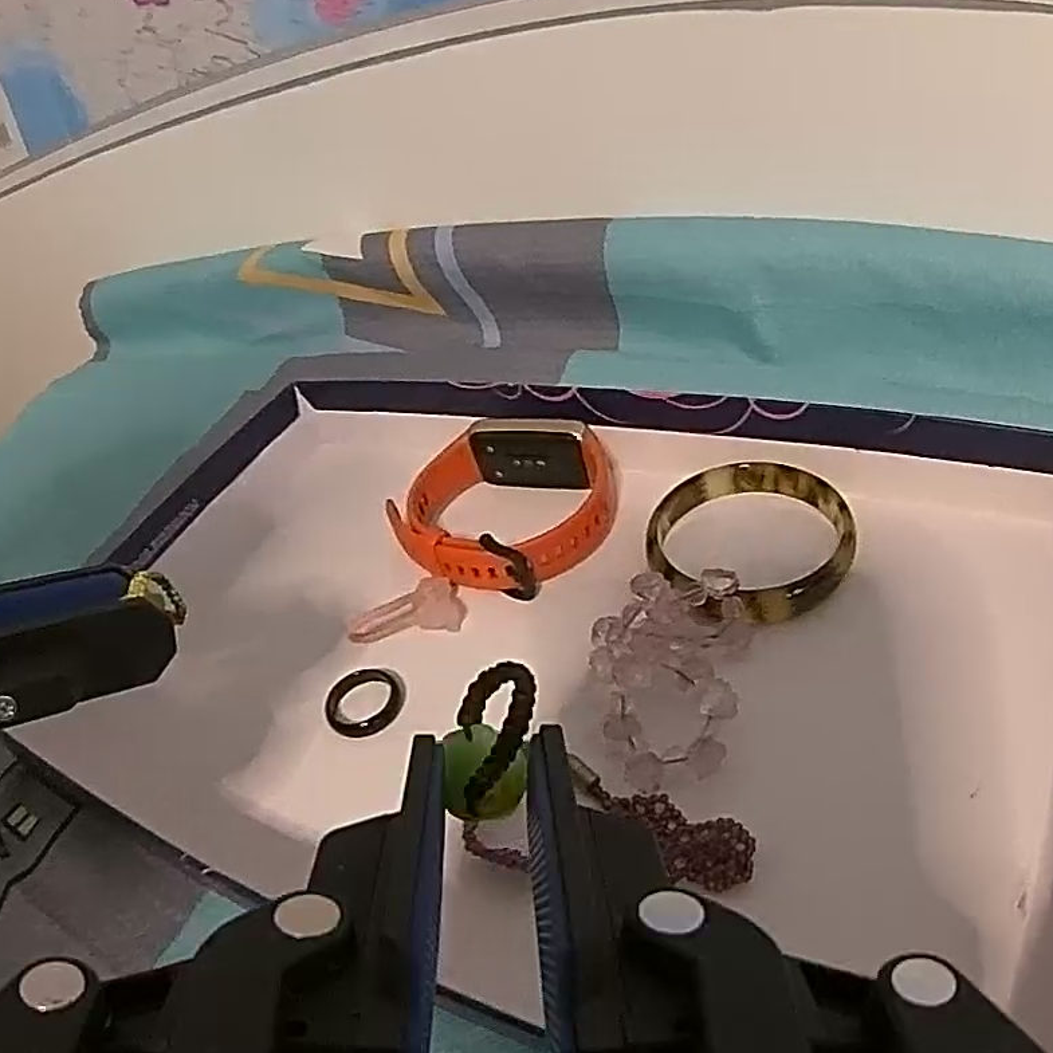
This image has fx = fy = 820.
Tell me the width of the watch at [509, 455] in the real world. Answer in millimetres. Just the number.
68
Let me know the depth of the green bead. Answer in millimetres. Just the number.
124
